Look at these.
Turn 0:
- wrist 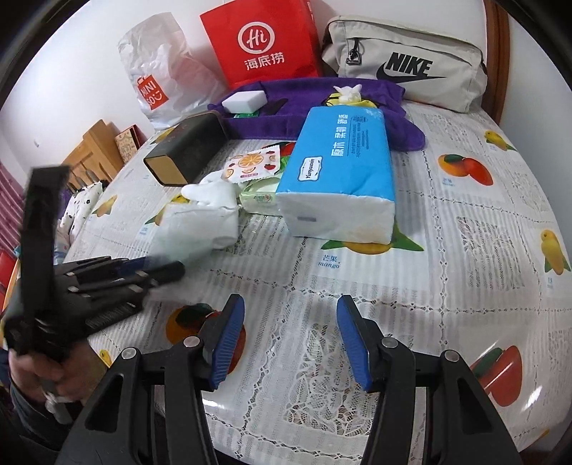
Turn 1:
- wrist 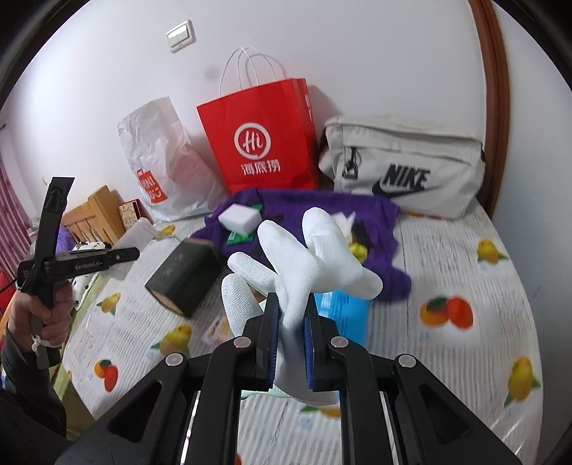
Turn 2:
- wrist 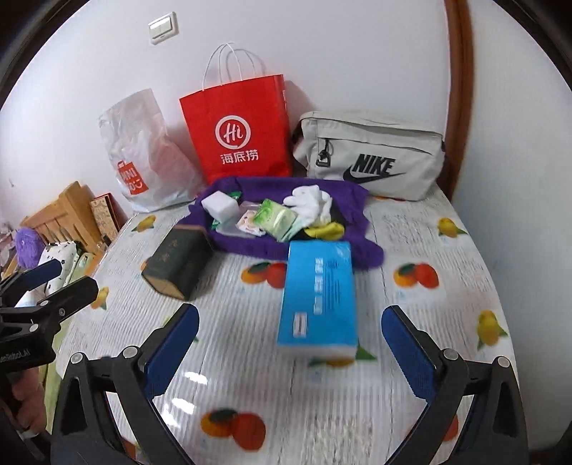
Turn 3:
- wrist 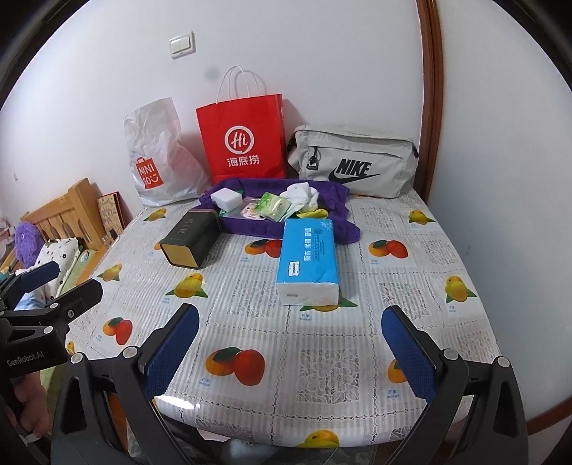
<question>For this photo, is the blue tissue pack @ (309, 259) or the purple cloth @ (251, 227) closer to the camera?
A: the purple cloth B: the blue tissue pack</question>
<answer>B</answer>
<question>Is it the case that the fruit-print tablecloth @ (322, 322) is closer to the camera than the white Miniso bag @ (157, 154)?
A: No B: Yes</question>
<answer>B</answer>
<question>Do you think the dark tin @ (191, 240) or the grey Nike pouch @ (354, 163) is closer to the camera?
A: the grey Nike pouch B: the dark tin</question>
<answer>B</answer>
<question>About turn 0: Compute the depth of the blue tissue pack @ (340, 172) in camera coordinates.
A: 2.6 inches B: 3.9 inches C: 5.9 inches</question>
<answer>C</answer>
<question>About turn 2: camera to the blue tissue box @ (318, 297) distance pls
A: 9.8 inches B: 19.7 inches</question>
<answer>A</answer>
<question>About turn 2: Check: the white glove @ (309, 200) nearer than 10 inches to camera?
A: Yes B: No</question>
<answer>B</answer>
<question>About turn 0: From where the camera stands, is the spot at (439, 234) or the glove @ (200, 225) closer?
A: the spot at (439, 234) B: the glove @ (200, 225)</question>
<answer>A</answer>
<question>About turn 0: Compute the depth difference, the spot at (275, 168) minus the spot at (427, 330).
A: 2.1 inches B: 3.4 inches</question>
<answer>B</answer>
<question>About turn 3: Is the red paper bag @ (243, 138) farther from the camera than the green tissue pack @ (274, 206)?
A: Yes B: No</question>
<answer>A</answer>
